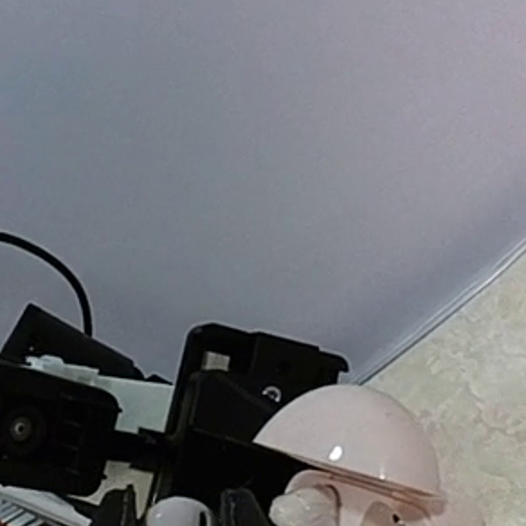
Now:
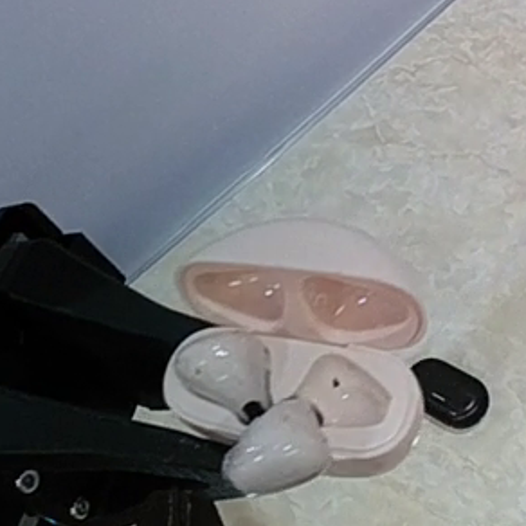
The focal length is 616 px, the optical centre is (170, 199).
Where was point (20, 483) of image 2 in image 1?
moved
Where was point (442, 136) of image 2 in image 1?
out of view
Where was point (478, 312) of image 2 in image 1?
out of view
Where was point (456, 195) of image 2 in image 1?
out of view
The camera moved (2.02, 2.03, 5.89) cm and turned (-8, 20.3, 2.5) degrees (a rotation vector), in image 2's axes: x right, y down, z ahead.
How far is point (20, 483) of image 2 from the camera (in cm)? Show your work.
Same point in image 1: it moved, so can't triangulate
Depth ≈ 13.7 cm
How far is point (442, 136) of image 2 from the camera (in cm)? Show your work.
Same point in image 1: out of view, so can't triangulate
Depth ≈ 54.0 cm
